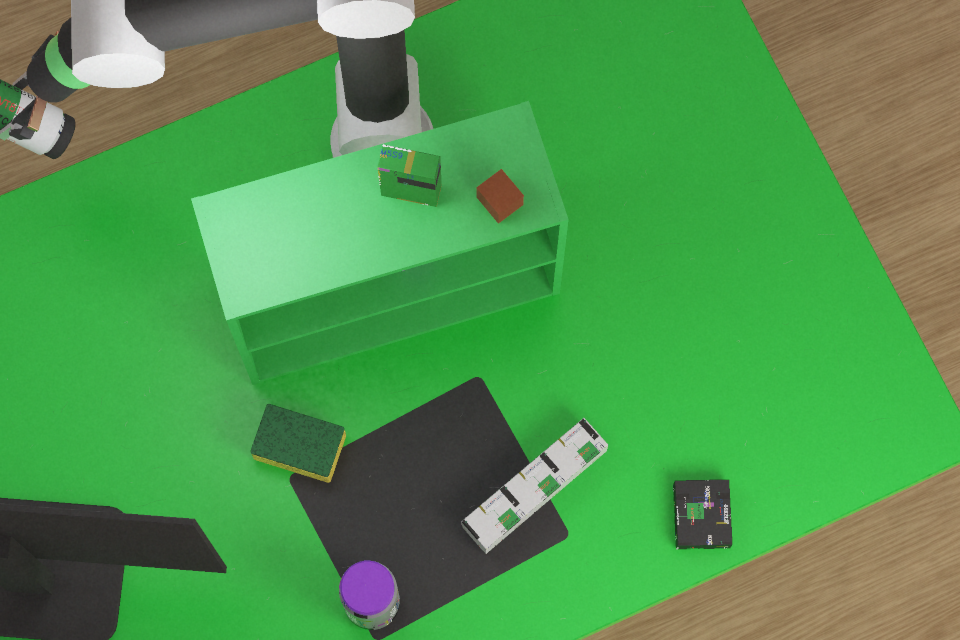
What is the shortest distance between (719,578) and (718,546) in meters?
0.914

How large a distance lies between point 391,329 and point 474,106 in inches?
12.68

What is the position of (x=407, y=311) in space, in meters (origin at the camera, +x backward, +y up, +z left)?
(-2.869, 0.011, 0.092)

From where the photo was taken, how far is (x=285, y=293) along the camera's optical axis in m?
2.570

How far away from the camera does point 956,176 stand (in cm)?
386.4

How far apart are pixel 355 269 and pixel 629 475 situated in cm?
48.1

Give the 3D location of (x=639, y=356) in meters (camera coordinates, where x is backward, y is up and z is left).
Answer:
(-2.864, -0.046, -0.202)

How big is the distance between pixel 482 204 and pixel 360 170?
0.147 m

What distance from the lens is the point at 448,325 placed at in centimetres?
287.1

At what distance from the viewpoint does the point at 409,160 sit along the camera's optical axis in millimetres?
2507

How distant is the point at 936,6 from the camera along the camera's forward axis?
3948mm

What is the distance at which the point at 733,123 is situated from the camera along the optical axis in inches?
116.05

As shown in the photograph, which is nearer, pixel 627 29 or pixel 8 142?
pixel 627 29

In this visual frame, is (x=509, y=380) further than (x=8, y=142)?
No

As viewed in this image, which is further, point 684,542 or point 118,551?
point 684,542

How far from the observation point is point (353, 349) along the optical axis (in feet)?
9.371

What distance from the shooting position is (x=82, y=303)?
288.3 cm
